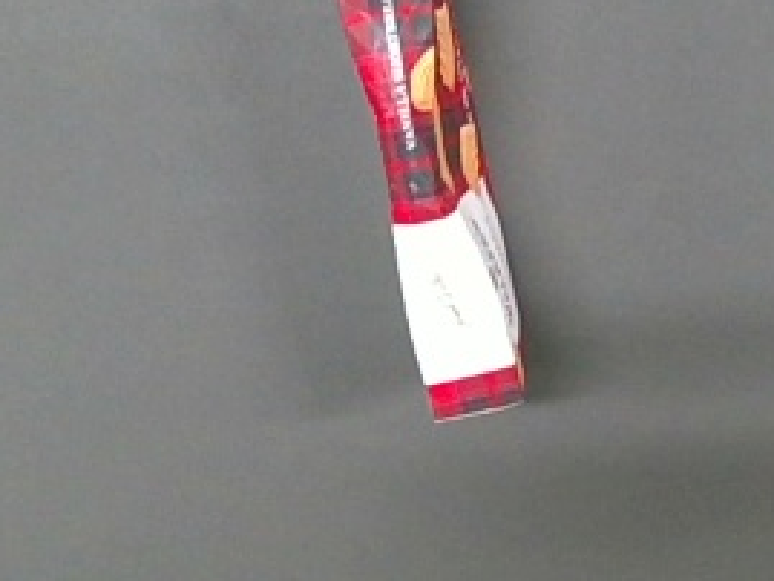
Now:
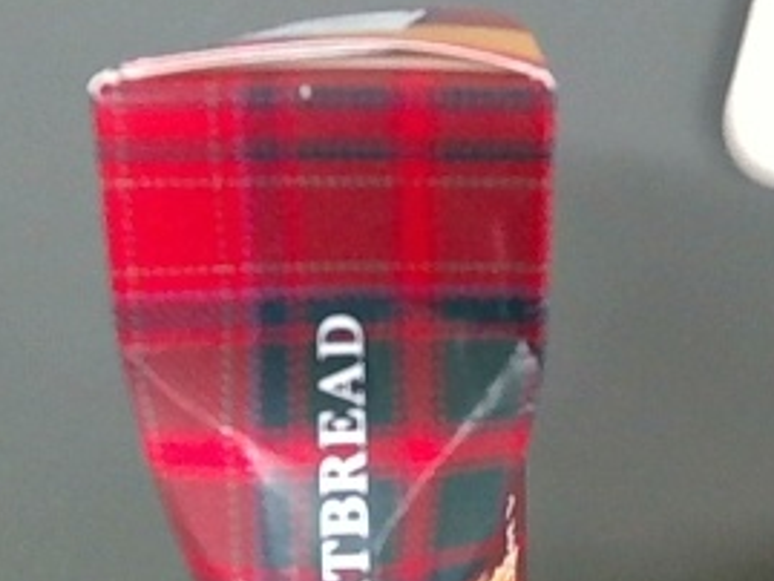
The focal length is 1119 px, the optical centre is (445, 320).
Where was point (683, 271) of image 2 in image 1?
out of view
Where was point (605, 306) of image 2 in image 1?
out of view
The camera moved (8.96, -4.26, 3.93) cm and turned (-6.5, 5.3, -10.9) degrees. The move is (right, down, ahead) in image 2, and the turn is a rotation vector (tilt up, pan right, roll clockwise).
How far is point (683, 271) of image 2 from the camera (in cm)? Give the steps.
In image 1: out of view, so can't triangulate
Depth by eye: about 54.0 cm
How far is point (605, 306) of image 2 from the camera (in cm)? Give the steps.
In image 1: out of view, so can't triangulate
Depth by eye: about 54.5 cm
